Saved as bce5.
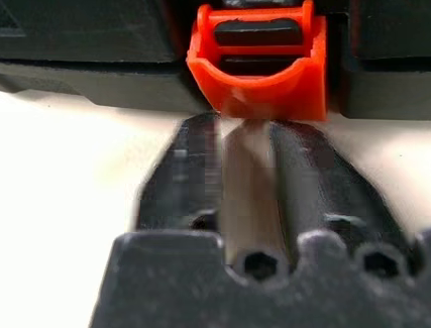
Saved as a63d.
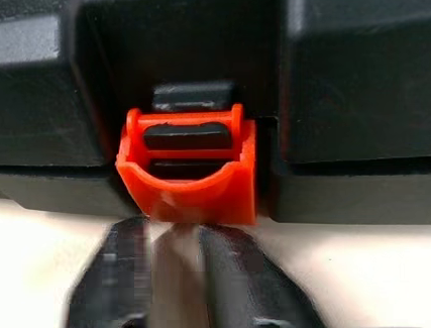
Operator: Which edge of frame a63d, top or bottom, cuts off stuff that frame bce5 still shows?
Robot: Bottom.
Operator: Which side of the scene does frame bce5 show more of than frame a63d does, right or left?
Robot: Left.
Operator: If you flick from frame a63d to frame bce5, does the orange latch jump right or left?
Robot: Right.
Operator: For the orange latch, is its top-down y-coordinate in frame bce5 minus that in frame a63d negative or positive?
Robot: Negative.
